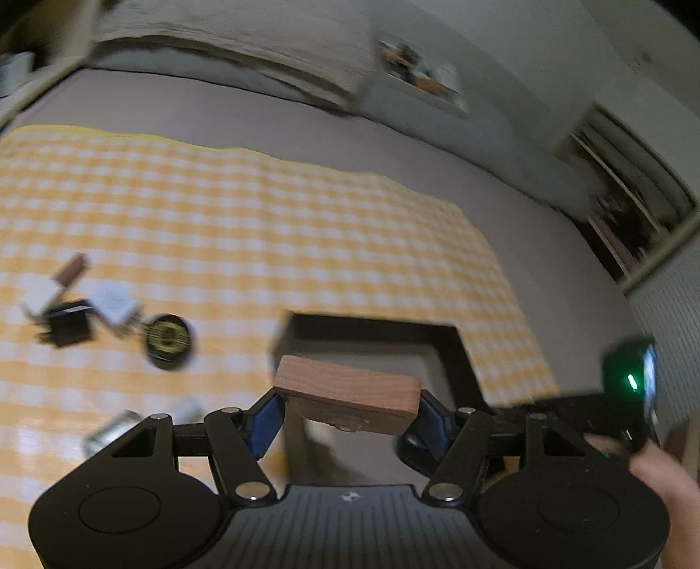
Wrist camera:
Camera-wise, the spot at (489, 119) or the spot at (157, 269), which is closer?
A. the spot at (489, 119) B. the spot at (157, 269)
B
Camera-wise, the spot at (437, 116) or the spot at (235, 433), which is closer?
A. the spot at (235, 433) B. the spot at (437, 116)
A
Camera-wise, the spot at (110, 212) or the spot at (453, 419), which is closer?
A. the spot at (110, 212) B. the spot at (453, 419)
B
Please determine how far apart the spot at (235, 433) and the spot at (110, 212) are.
A. 14.5in B. 3.3in C. 30.6in D. 6.9in
A
How far into the scene is the spot at (205, 338), counting from the camera?
A. 44.9in B. 11.5in C. 18.1in D. 28.5in
B
